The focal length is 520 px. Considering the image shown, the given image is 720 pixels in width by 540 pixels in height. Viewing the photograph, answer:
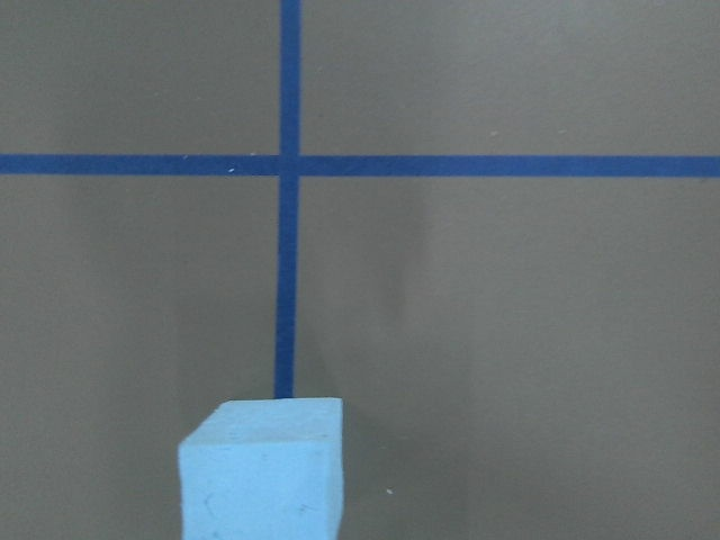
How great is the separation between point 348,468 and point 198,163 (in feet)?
0.567

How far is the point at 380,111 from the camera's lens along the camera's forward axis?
253 mm

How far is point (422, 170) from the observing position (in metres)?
0.255

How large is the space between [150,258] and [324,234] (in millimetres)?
90

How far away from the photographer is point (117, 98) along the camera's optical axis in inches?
10.20

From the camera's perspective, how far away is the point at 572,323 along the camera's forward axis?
256 mm

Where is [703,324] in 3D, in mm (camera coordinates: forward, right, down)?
(253, 168, 28)

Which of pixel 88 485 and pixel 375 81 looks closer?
pixel 375 81

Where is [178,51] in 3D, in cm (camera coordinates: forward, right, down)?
(25.6, -9.0, -10.7)

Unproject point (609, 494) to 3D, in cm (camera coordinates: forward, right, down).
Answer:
(26.2, 12.6, 11.5)

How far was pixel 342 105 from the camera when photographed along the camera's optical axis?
0.254 metres

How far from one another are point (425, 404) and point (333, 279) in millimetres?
79

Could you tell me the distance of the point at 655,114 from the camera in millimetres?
247

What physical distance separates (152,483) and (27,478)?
0.226 ft

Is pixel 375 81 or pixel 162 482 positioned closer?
pixel 375 81

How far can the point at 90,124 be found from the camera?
10.26 inches

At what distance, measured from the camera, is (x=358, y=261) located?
0.259 metres

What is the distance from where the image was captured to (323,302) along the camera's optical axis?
0.262 m

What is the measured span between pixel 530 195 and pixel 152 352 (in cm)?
20.7

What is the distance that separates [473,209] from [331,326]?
0.300ft
